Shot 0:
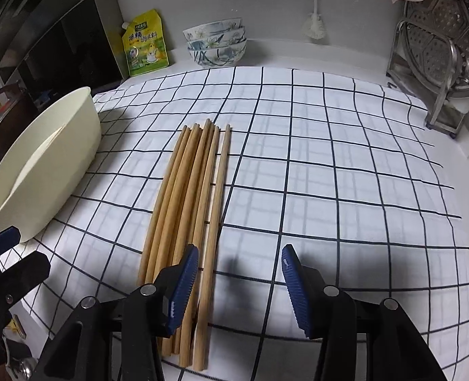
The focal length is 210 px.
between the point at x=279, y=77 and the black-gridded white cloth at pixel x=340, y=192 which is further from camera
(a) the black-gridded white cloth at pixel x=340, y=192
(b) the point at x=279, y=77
b

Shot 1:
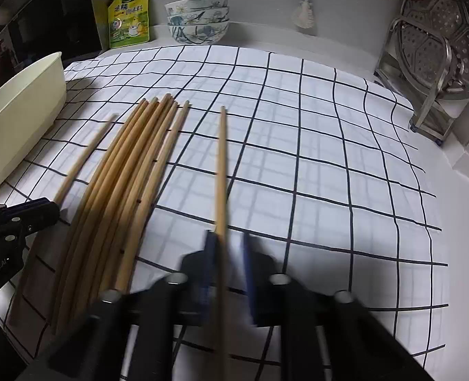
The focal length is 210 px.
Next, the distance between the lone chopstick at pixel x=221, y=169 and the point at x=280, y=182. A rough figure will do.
5 centimeters.

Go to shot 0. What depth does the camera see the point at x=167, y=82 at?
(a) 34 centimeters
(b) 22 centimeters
a

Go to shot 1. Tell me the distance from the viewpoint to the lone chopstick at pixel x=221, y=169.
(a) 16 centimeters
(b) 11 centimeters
a

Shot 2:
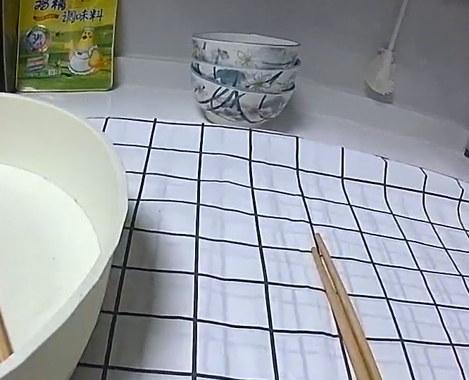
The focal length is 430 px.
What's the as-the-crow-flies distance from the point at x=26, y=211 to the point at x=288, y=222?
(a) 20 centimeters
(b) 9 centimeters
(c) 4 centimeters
a

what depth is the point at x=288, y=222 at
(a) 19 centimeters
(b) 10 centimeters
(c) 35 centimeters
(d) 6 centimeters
c

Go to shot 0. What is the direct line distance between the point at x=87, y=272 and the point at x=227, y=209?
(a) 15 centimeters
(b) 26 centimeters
a

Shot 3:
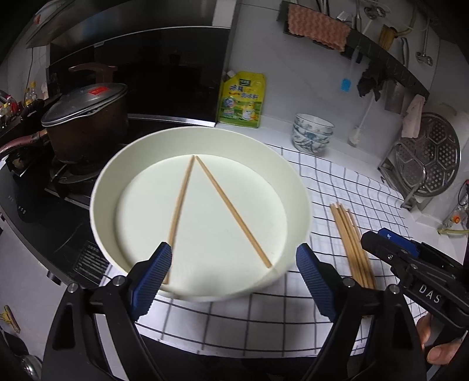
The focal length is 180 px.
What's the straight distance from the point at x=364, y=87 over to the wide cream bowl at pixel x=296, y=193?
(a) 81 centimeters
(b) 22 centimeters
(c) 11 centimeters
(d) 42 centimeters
d

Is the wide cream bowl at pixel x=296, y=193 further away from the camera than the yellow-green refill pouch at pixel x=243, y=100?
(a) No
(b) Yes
a

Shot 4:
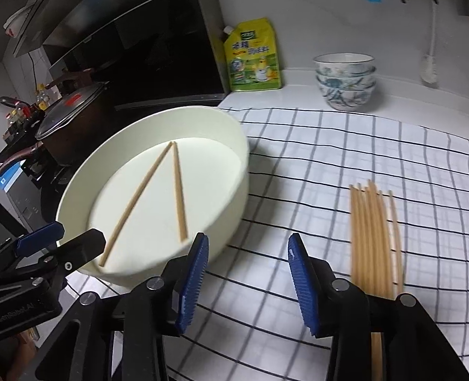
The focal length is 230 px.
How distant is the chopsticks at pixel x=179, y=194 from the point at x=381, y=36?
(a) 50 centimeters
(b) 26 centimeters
a

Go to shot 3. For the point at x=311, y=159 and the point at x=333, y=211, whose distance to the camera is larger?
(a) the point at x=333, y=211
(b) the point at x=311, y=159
b

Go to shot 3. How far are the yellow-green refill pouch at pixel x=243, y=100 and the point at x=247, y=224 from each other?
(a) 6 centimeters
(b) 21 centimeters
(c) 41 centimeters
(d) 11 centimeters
c

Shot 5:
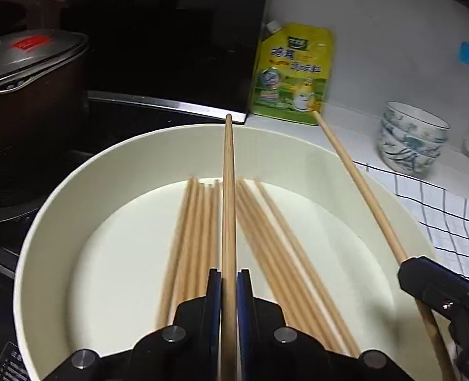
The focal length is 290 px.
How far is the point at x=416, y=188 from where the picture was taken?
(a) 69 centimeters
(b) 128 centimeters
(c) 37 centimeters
c

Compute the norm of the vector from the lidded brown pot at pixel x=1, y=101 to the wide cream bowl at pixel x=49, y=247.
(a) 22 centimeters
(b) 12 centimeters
b

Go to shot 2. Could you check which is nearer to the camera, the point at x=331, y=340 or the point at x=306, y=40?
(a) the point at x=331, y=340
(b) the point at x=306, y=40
a

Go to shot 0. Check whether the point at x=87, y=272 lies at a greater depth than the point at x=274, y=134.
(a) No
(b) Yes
a

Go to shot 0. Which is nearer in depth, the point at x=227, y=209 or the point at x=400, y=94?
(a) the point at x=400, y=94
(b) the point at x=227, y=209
b

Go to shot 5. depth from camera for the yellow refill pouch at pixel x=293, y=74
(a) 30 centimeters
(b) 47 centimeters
b

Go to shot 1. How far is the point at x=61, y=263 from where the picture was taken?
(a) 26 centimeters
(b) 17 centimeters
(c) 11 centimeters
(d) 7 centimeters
c

